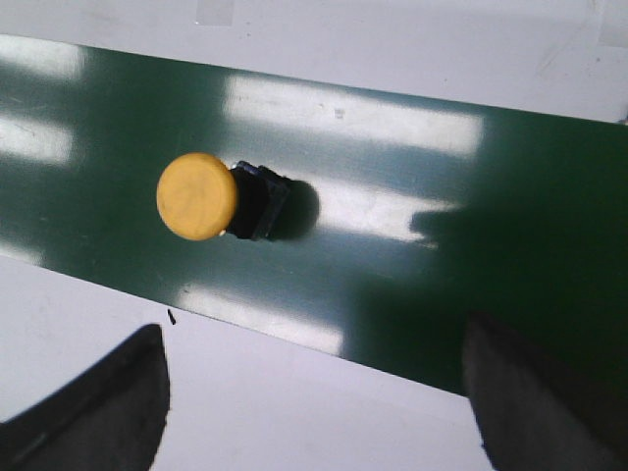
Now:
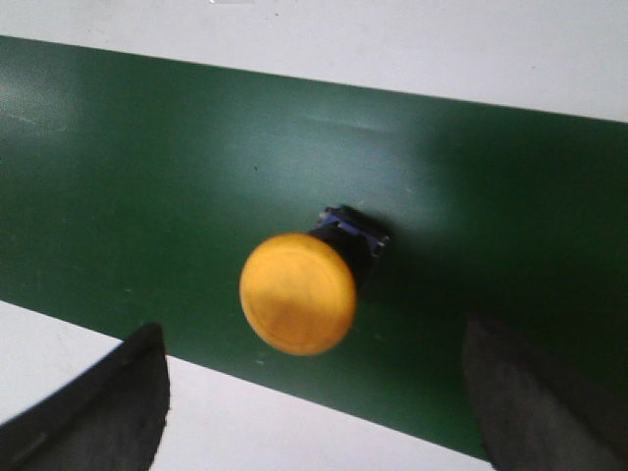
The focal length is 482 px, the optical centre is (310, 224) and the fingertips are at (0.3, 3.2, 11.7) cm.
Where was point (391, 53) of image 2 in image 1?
[335, 66]
